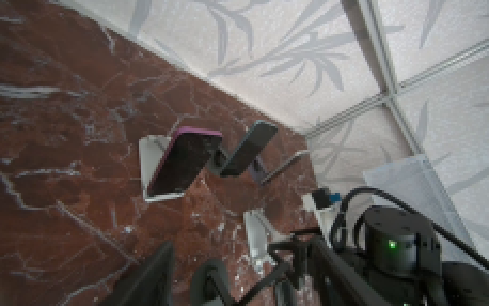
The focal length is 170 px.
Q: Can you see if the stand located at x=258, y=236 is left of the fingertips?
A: no
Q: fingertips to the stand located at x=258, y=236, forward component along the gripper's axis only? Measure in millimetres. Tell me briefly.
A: Roughly 232 mm.
